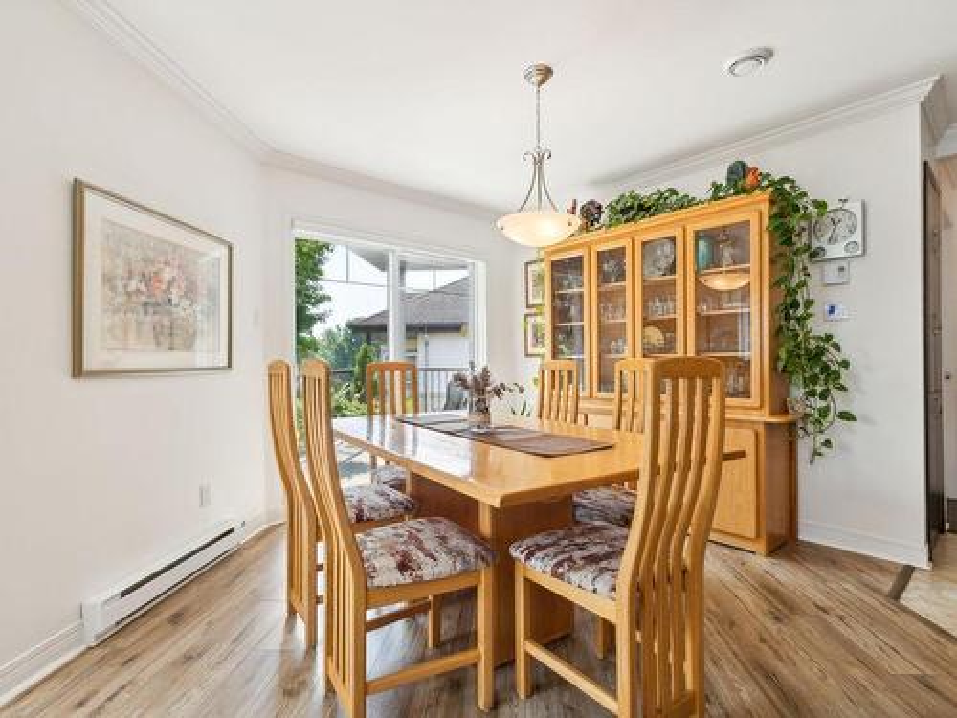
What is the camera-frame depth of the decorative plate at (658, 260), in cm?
330.7
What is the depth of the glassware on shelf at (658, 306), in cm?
333.6
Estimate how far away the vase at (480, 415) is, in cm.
232.8
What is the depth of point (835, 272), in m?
2.80
